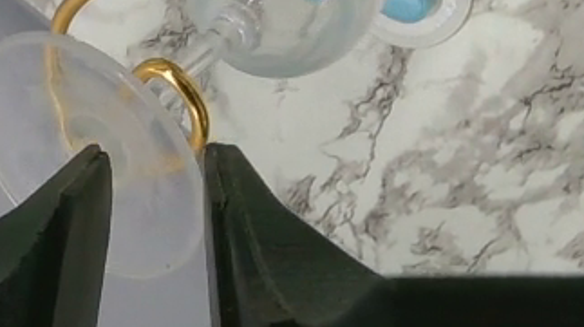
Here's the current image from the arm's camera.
The marble at x=579, y=134 lies to the gripper's right.
The gripper's remaining advance to be level with the marble at x=579, y=134 is 128 mm.
